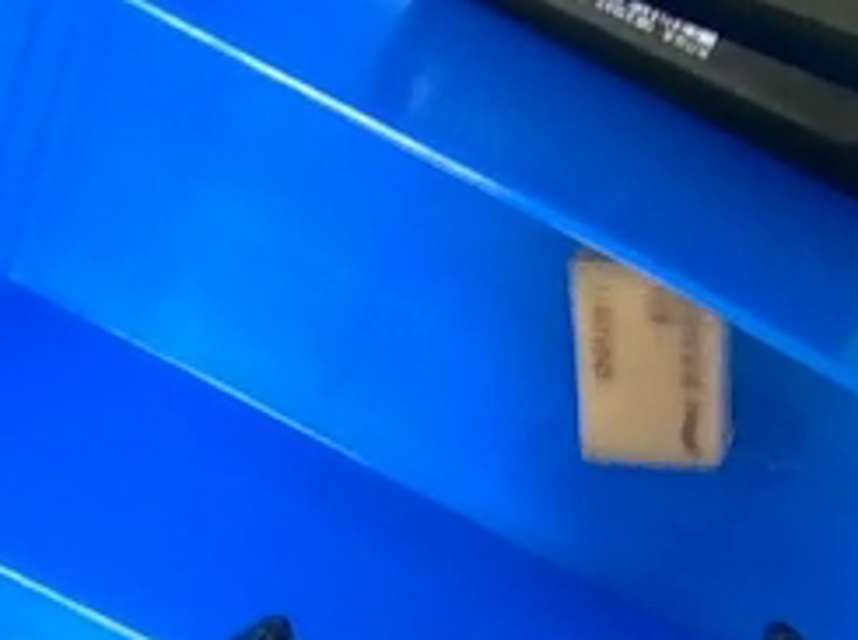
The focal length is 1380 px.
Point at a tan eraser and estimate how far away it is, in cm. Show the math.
Location: (642, 365)
Edge pixels: (576, 360), (726, 360)
Span in the image = 726 - 576 = 150 px
True span ≈ 2.2 cm
Depth = focal length × true span / span in the image = 1380 × 2.2 / 150 = 20.2 cm
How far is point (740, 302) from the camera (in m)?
0.146
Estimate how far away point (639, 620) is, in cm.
23.7
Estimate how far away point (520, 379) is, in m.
0.219
